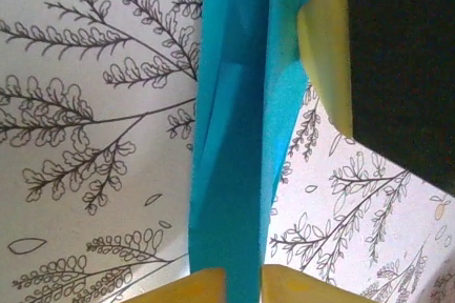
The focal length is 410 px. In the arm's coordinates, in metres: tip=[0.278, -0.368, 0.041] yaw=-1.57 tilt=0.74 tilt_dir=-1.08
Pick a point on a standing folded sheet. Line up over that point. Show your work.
Standing folded sheet: pixel (235, 136)
Spot straight below the gripper: (194, 256)
Error right in the image ≈ 0.014 m
Error up in the image ≈ 0.031 m
Image right, in the arm's axes = (cos(yaw), sin(yaw)) = (cos(-1.57), sin(-1.57)) = (0.001, -1.000)
Image up, in the arm's axes = (-sin(yaw), cos(yaw)) = (1.000, 0.001)
Move = error right × image right + error up × image up = 0.014 × (0.001, -1.000) + 0.031 × (1.000, 0.001) = (0.031, -0.014) m
Target = tip + move = (0.278, -0.368) + (0.031, -0.014) = (0.309, -0.382) m
Length of the move = √(0.031² + (-0.014)²) = 0.034 m
Lined up to begin with (within 0.02 m)? 0.034 ≥ 0.02, so no
